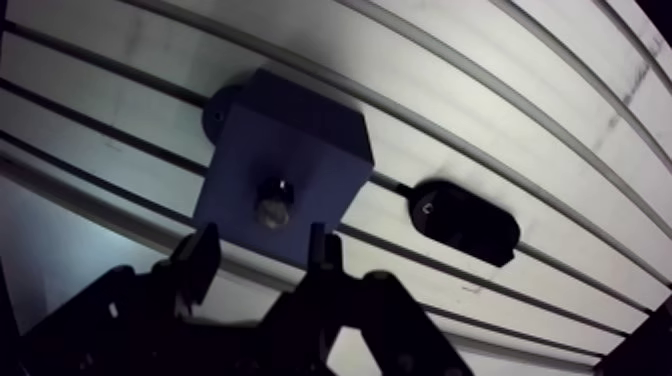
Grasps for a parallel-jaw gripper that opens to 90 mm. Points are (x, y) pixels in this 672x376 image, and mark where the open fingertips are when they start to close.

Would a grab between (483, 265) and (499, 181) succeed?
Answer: Yes

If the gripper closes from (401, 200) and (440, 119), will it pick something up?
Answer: No

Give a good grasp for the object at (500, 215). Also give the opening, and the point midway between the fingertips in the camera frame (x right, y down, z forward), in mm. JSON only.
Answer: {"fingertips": [[459, 261], [515, 190]], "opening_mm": 77, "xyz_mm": [122, 23, 284]}

